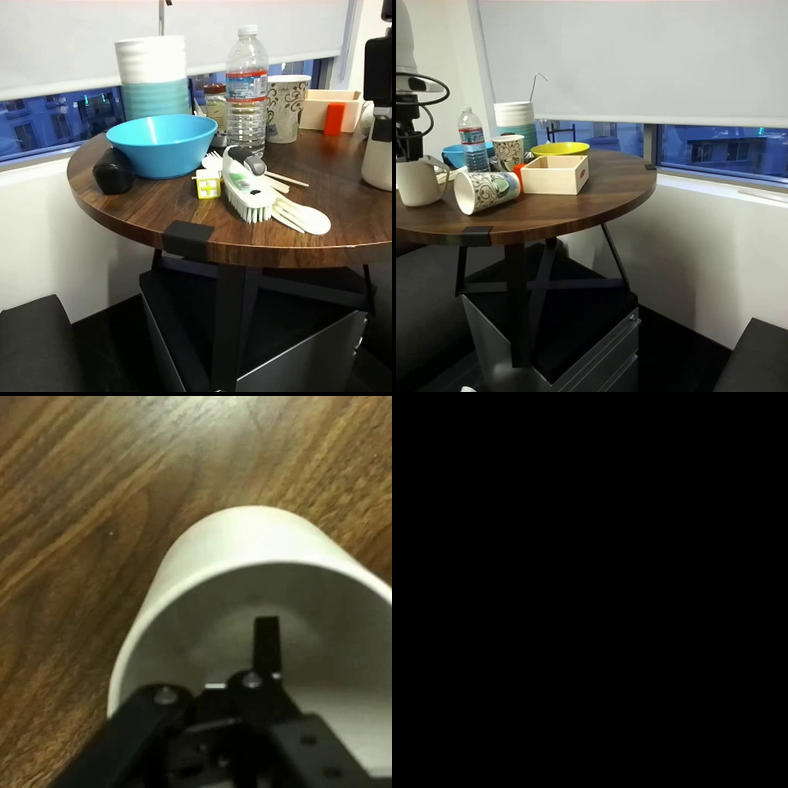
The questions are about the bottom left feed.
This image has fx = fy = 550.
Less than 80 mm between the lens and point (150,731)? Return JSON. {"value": false}
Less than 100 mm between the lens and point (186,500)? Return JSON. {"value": false}
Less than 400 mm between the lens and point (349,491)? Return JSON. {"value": true}
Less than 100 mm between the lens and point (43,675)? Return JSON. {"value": false}
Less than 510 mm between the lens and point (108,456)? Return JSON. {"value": true}
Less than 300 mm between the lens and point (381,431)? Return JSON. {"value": true}
